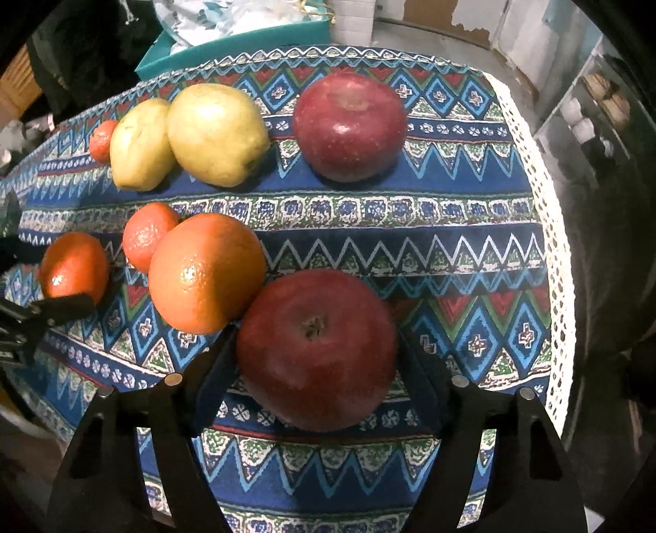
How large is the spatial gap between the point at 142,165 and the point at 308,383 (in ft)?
0.577

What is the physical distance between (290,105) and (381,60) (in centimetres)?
10.1

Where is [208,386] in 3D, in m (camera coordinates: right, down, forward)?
(-0.036, 0.040, 0.072)

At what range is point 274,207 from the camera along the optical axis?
0.163 m

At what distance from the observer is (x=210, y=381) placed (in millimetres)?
74

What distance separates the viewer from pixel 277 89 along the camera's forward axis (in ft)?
0.606

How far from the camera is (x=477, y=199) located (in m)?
0.143

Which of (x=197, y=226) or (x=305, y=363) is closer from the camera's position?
(x=305, y=363)

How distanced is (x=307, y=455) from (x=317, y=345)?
8.7cm

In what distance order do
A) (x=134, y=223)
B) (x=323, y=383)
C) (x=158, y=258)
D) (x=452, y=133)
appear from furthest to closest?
(x=452, y=133) → (x=134, y=223) → (x=158, y=258) → (x=323, y=383)

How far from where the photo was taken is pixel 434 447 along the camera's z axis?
106 millimetres

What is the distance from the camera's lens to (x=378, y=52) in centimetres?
17.5

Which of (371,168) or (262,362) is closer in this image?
(262,362)

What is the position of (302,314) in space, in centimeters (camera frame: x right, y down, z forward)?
(-0.5, 1.7, 8.5)

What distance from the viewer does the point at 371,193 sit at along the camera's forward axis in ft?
0.524

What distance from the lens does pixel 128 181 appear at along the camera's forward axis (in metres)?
0.141

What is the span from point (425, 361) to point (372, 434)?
0.069 meters

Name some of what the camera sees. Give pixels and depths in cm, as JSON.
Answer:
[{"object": "dark red apple", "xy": [315, 349], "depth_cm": 7.7}, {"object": "glossy orange", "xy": [204, 272], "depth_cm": 9.7}, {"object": "patterned blue cloth-covered bench", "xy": [471, 254], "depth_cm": 13.3}]
